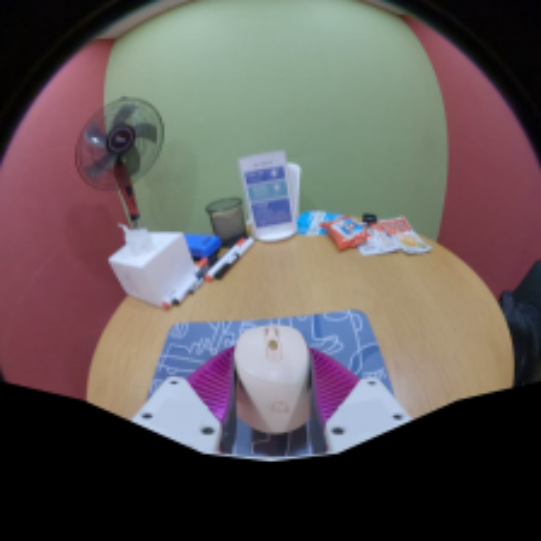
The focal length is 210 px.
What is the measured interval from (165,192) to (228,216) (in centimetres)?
98.8

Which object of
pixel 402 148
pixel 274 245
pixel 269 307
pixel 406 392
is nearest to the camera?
pixel 406 392

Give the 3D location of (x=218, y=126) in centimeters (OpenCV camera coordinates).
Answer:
(-29.2, -79.9, 95.6)

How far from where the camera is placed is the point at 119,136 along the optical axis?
1.759 feet

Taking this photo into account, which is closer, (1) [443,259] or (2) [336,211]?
(1) [443,259]

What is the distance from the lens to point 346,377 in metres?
0.104

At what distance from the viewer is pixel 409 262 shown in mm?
368

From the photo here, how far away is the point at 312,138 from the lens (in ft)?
3.295

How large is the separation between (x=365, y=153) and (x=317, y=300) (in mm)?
1138

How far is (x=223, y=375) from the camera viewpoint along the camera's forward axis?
11.0 centimetres

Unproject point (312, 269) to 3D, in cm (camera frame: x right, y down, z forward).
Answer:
(7.8, -0.1, 38.9)

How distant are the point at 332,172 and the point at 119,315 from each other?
4.013ft

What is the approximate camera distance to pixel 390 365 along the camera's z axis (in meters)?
0.212

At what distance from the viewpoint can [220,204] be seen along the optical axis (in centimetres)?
48.3

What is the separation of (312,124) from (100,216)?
1391 millimetres

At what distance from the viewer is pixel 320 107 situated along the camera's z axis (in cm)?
88.3

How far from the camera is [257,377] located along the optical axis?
0.116 meters

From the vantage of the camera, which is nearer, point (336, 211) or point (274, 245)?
point (274, 245)

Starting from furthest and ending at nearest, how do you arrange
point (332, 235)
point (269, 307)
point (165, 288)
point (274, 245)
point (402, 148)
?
point (402, 148) > point (274, 245) > point (332, 235) > point (165, 288) > point (269, 307)

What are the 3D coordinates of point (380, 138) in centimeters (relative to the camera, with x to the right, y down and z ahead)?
(65.9, -78.8, 95.7)

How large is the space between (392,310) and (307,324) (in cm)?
13.6

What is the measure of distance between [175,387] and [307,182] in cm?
124.8
